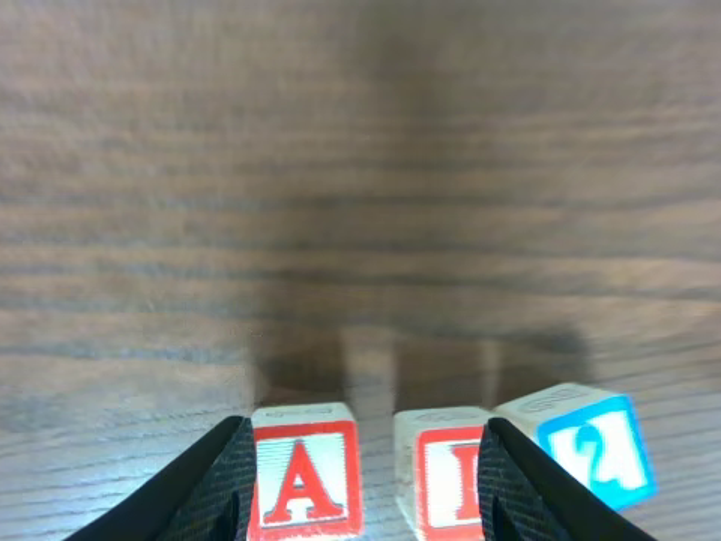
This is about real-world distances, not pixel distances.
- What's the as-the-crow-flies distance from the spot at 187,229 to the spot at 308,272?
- Around 42 mm.
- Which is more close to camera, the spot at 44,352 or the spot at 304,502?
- The spot at 304,502.
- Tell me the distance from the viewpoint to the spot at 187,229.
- Around 159 mm.
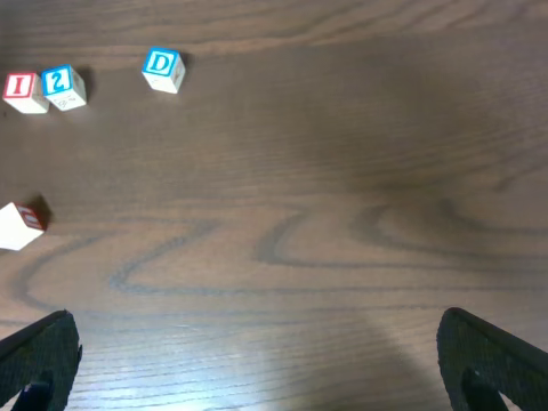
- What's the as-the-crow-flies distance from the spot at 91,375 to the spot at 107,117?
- Around 251 mm.
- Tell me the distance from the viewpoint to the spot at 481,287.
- Around 333 mm.
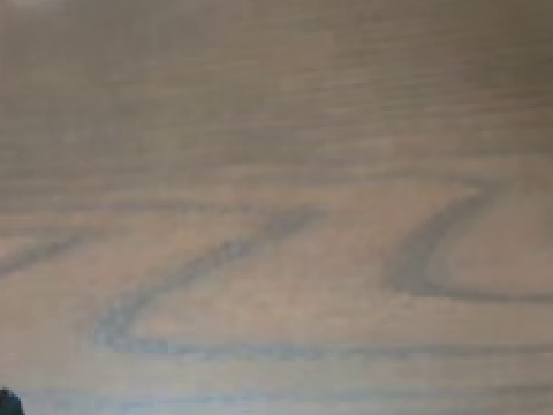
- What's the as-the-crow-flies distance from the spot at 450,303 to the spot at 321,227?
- Around 69 mm.
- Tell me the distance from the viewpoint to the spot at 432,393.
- Around 326 mm.
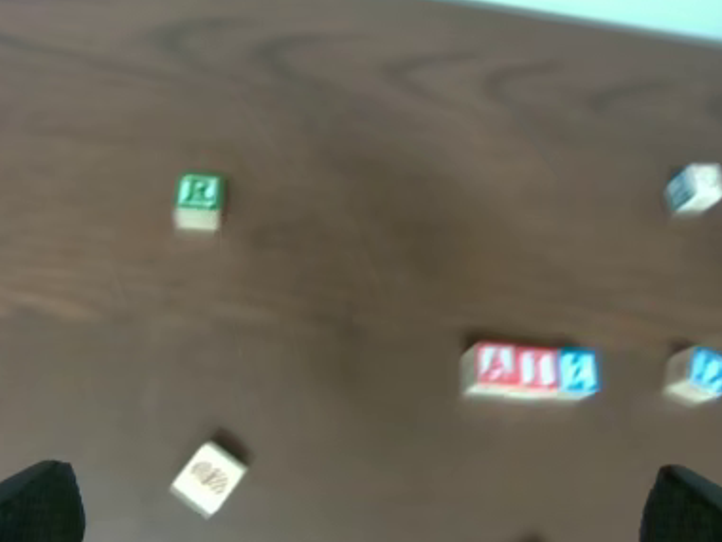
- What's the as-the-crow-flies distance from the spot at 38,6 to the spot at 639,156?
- Around 543 mm.
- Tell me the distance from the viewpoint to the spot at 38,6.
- Around 512 mm.
